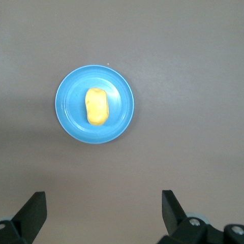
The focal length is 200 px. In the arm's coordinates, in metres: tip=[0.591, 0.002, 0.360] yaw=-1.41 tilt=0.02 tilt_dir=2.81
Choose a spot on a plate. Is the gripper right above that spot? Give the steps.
Plate: at (69, 104)
Spot straight below the gripper: (113, 127)
Offset right in the image ≈ -0.110 m
Offset up in the image ≈ 0.062 m
Image right, in the arm's axes = (cos(yaw), sin(yaw)) = (cos(-1.41), sin(-1.41)) = (0.160, -0.987)
Image up, in the arm's axes = (-sin(yaw), cos(yaw)) = (0.987, 0.160)
Move = offset right × image right + offset up × image up = -0.110 × (0.160, -0.987) + 0.062 × (0.987, 0.160) = (0.044, 0.118) m
Goal = tip + move = (0.591, 0.002) + (0.044, 0.118) = (0.635, 0.120) m
Length of the move = √(0.044² + 0.118²) = 0.126 m
Lined up (within 0.02 m)? 0.126 ≥ 0.02, so no
